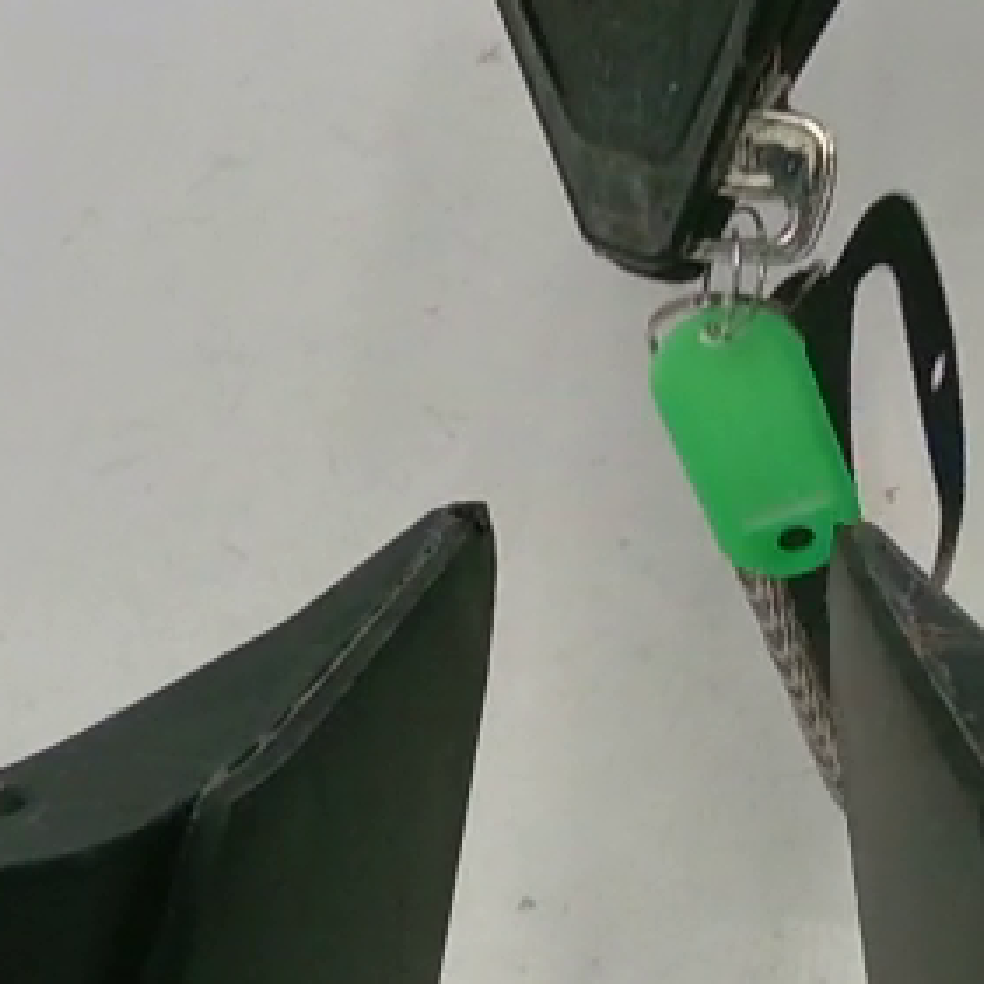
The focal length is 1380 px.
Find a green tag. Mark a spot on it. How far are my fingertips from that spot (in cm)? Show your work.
Where the fingertips would meet: at (650, 545), depth ≈ 14.9 cm
Green tag: at (730, 372), depth ≈ 18.5 cm
Ahead = object depth - fingertip depth = 18.5 - 14.9 = 3.6 cm
Right of the fingertips ≈ 0.9 cm
Down from the fingertips ≈ -1.9 cm
Straight-line distance = √(ahead² + right² + down²) = √(3.6² + 0.9² + (-1.9)²) = 4.2 cm
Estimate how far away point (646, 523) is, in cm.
52.3
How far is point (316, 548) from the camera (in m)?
0.559
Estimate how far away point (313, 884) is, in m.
0.085
